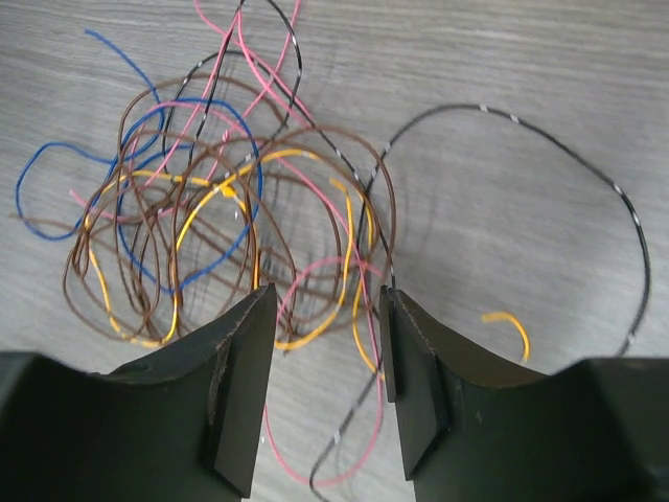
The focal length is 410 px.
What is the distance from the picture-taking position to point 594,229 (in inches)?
6.41

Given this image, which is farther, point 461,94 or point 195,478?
point 461,94

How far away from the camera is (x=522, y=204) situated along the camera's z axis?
17.2 centimetres

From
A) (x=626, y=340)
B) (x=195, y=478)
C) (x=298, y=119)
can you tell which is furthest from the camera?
(x=298, y=119)

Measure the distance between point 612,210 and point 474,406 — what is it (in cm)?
14.3

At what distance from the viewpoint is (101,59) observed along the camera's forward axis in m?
0.25

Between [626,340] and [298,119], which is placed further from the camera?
[298,119]

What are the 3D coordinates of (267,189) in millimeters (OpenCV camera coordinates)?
(-36, -32, 214)

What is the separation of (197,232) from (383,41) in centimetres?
13.9

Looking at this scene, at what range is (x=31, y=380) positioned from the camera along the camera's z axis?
1.43 inches

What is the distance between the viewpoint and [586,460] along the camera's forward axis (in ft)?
0.12

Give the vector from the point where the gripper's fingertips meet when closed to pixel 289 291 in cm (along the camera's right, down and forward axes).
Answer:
(-2.0, 0.2, 5.3)

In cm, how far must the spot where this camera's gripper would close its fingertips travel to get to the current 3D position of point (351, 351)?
6.3

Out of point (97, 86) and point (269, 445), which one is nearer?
point (269, 445)

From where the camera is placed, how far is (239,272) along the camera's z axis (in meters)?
0.22

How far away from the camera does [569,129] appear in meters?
0.16

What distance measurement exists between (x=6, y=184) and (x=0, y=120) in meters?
0.04

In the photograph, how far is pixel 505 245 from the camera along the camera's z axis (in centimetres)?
17.5

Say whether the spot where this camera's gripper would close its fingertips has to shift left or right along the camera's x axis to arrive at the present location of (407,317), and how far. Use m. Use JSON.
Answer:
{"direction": "right", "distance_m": 0.022}

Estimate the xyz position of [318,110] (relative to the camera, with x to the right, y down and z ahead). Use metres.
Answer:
(-0.009, -0.069, 0.201)

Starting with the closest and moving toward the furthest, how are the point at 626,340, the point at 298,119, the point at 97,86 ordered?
the point at 626,340 < the point at 298,119 < the point at 97,86

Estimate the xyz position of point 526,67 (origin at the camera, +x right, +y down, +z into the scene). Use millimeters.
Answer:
(79, -76, 168)

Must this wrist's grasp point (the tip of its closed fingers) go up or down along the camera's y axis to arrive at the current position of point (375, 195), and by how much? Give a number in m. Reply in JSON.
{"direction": "up", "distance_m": 0.044}

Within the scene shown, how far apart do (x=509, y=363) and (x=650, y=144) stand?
0.422 ft

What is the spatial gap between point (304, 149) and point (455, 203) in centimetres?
7.7

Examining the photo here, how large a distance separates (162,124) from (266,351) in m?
0.17

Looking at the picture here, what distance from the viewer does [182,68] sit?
0.23m
